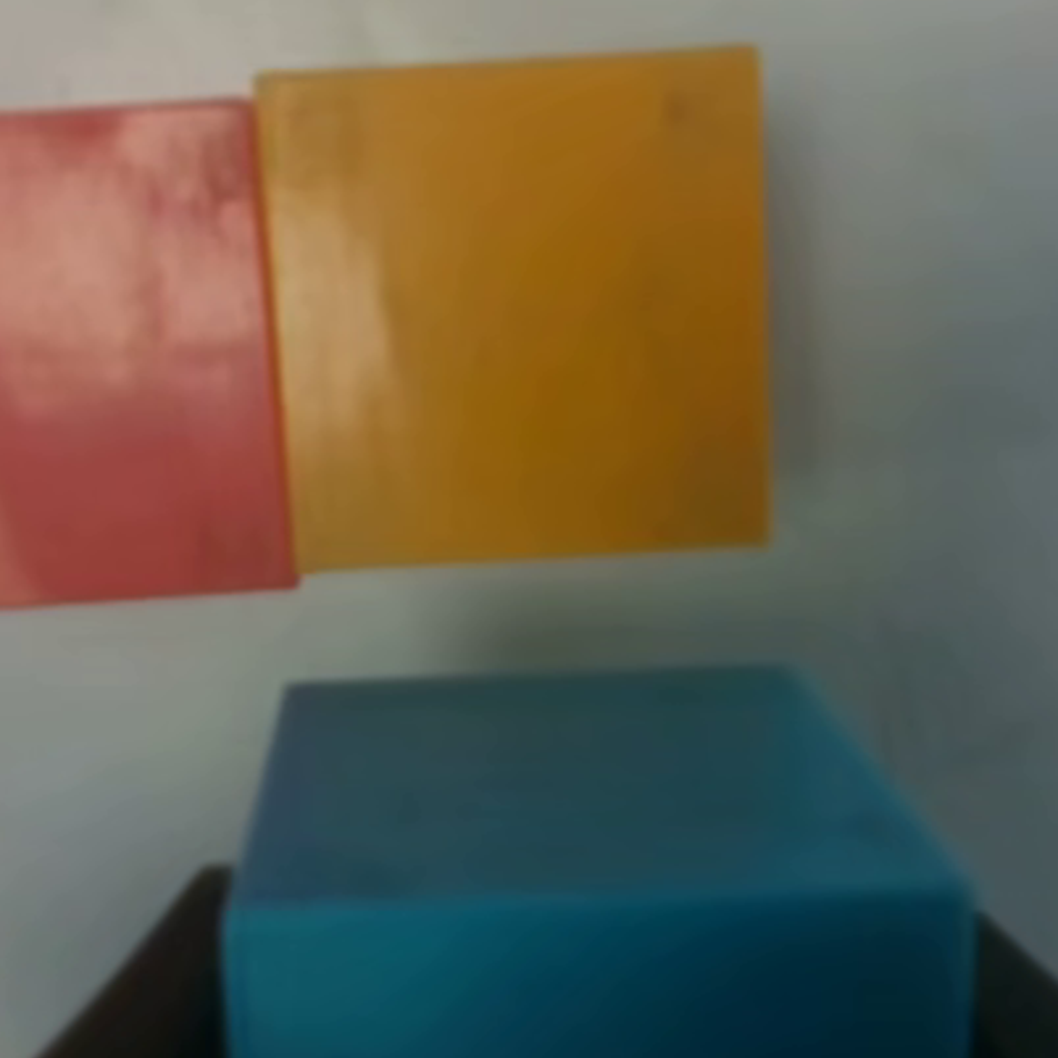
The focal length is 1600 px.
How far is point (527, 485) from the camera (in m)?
0.14
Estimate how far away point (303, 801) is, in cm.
11.8
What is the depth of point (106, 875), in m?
0.18
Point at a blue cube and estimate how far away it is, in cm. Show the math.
Pixel: (590, 914)
Opposite edges: (227, 914), (972, 914)
Span in the image = 972 - 227 = 745 px
Physical span ~ 4.8 cm
Distance = focal length * physical span / span in the image = 1600 * 4.8 / 745 = 10.3 cm
